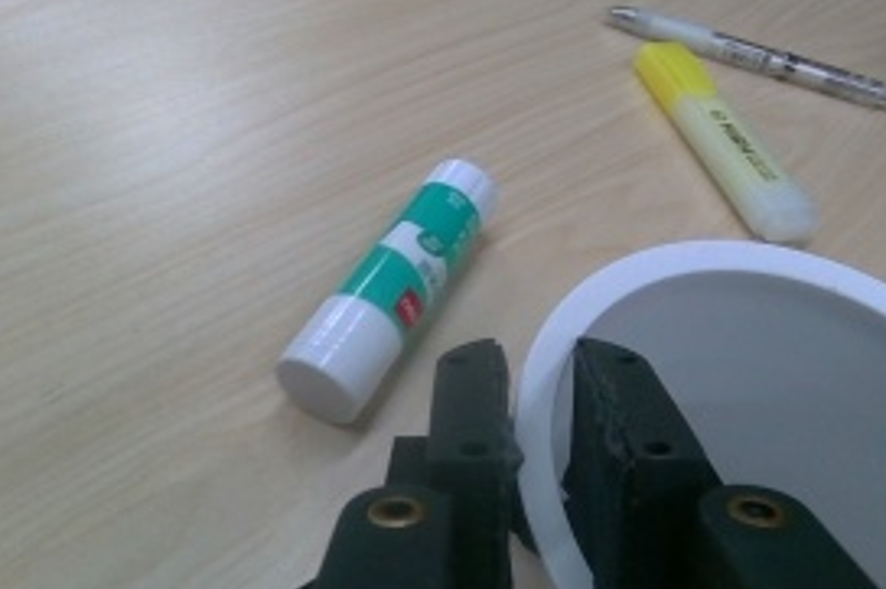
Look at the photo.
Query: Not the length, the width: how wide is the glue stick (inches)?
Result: 1.0
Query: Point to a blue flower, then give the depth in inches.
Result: no blue flower visible
